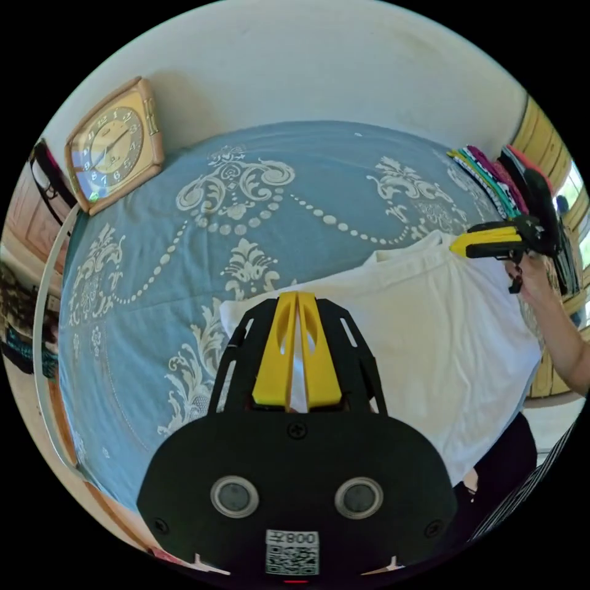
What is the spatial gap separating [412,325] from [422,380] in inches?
2.90

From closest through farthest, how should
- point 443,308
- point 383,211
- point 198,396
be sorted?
point 198,396
point 443,308
point 383,211

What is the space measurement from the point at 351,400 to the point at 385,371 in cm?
14.6

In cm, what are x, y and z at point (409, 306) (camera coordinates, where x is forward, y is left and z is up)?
(20.1, -14.8, -1.0)

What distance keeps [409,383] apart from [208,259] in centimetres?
32.1

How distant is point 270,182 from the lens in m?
0.289

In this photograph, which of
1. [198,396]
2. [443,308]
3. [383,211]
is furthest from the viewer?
[383,211]

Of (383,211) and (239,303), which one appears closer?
(239,303)

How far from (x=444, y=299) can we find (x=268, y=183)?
1.212 ft

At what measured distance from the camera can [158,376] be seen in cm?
17.9

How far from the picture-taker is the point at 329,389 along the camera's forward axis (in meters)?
0.064

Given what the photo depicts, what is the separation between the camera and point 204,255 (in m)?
0.238

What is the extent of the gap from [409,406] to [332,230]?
0.878ft

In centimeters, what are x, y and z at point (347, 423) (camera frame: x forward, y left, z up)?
(4.8, -1.7, -4.2)

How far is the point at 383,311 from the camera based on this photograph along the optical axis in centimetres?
19.7

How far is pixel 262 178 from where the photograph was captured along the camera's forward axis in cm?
29.4

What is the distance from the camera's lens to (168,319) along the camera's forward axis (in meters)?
0.205

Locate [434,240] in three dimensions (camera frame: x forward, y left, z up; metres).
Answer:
(0.240, -0.243, 0.105)

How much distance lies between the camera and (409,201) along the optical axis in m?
0.287

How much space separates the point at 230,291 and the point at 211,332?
0.059m

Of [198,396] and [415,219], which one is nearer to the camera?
[198,396]

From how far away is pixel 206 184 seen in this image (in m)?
0.295
